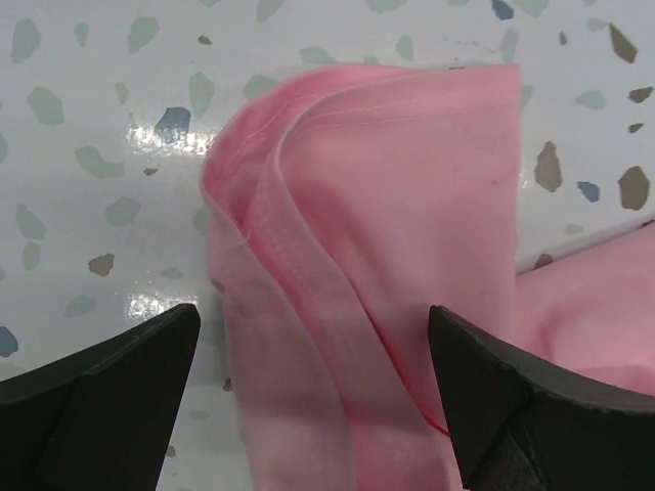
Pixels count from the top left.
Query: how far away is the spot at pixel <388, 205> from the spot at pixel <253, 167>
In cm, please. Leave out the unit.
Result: 5.3
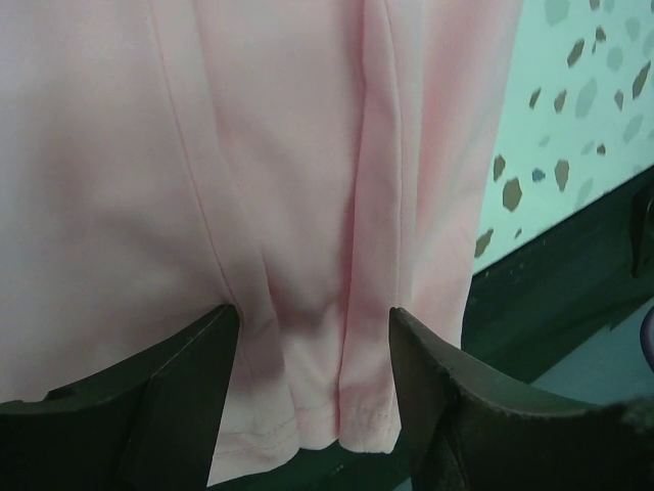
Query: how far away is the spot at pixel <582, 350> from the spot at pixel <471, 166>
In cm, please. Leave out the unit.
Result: 21.9
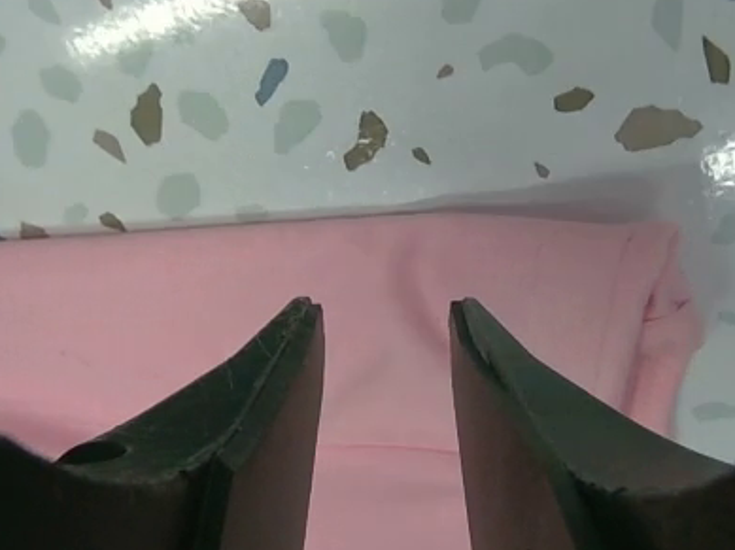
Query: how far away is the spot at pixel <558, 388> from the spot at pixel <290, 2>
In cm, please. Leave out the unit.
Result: 15.1
